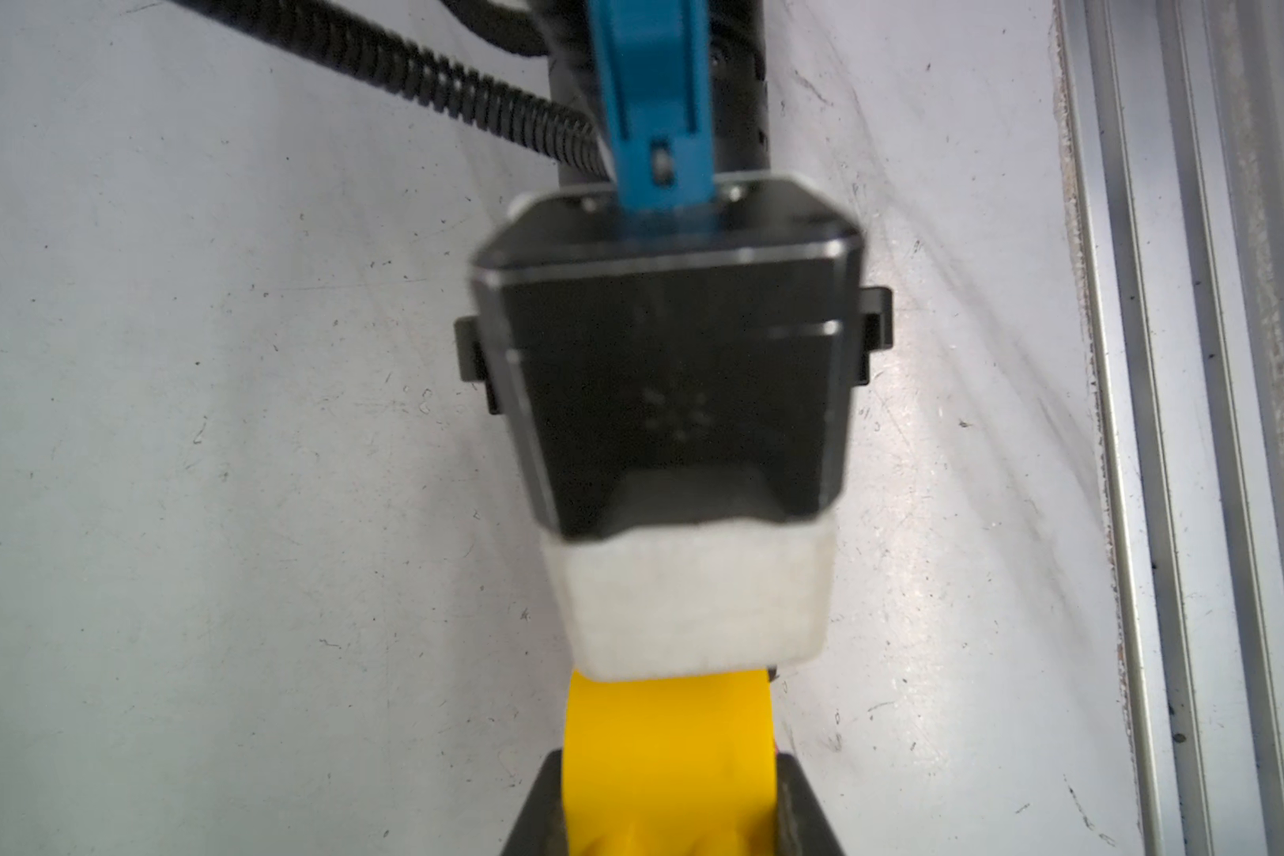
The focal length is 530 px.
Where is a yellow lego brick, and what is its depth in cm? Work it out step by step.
Position in the image: (670, 789)
Edge pixels: (564, 809), (774, 809)
Apparent size = 774 - 564 = 210 px
Physical size ≈ 3.1 cm
Distance = focal length * physical size / apparent size = 530 * 3.1 / 210 = 7.8 cm
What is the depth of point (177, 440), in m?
0.194
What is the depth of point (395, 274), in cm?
20.0
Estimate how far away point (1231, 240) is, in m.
0.206
